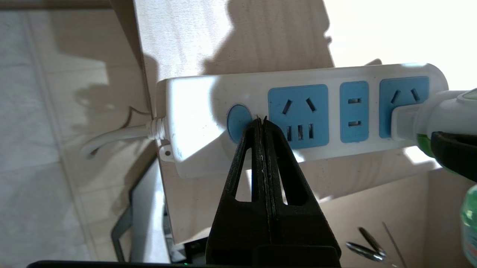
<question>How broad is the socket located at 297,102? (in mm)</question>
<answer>34</answer>
